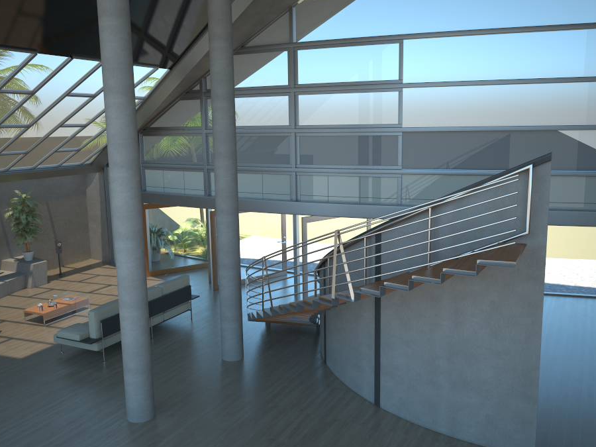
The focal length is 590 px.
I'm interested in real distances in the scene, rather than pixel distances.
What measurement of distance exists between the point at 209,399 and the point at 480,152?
7.15 metres

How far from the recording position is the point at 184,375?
31.3ft

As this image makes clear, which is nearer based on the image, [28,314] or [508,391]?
[508,391]

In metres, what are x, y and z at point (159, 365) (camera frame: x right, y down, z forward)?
(-2.35, 2.40, 9.98)

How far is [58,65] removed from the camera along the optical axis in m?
10.6

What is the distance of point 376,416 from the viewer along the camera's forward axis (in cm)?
807

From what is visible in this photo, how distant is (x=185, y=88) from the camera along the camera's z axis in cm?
1449

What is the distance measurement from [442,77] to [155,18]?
5.63 meters

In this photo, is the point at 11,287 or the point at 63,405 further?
the point at 11,287

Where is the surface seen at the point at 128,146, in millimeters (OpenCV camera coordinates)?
(-2144, -970, 7462)

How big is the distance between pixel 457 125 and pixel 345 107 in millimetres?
2410

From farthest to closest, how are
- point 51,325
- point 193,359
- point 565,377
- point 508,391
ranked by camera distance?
point 51,325, point 193,359, point 565,377, point 508,391

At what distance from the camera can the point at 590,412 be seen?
803cm

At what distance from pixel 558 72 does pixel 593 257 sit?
320 inches

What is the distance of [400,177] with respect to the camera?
489 inches

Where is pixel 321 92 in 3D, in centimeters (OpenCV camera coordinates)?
(52, -286, 1285)

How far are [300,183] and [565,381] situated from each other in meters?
6.90

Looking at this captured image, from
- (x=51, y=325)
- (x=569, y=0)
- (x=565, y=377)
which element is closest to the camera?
(x=565, y=377)

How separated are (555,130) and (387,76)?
3.49 m

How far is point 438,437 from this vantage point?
7.49m

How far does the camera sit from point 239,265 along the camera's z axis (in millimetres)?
9934

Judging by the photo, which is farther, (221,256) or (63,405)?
(221,256)

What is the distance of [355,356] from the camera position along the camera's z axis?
8714 millimetres
